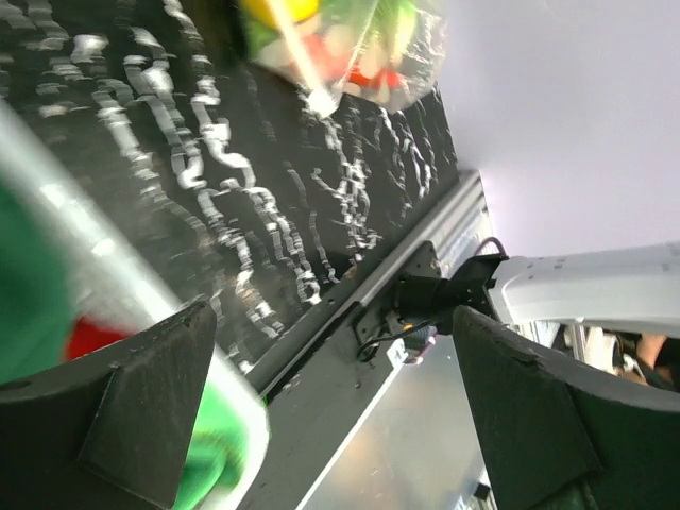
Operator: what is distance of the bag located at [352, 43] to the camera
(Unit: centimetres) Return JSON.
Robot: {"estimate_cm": 36.9}
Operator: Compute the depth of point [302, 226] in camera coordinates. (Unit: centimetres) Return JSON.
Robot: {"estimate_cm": 43.4}
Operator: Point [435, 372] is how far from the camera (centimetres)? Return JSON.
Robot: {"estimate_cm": 64.3}
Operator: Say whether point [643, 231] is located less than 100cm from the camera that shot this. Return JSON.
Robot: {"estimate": true}
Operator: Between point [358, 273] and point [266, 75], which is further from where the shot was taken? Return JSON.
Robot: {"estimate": "point [358, 273]"}
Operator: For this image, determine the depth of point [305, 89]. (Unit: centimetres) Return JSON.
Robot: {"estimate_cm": 43.0}
